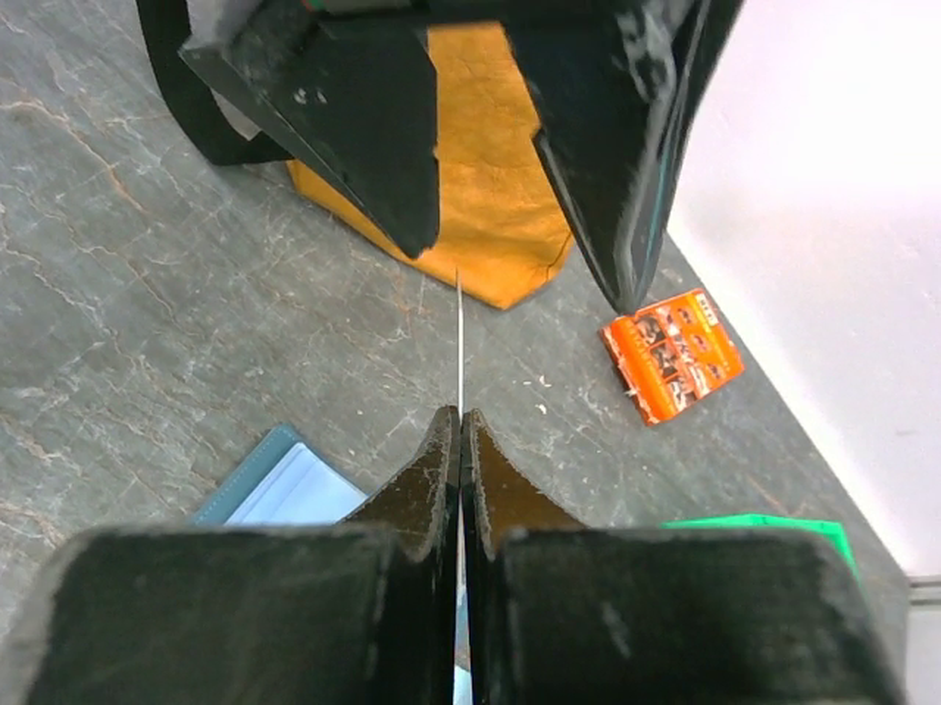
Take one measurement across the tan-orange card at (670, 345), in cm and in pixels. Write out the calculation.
Real span ~ 9.8 cm
Opposite edges: (650, 307), (698, 399)
Span in pixels = sqrt((698 - 650)**2 + (399 - 307)**2) = 104 px
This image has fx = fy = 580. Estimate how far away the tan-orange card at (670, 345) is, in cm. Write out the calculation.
Depth = focal length * real span / span in pixels = 580 * 9.8 / 104 = 54.7 cm
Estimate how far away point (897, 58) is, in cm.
52.5
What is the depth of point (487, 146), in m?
0.353
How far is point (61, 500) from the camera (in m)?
0.253
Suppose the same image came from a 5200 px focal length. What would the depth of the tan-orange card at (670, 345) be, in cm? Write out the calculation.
Depth = focal length * real span / span in pixels = 5200 * 9.8 / 104 = 490.0 cm
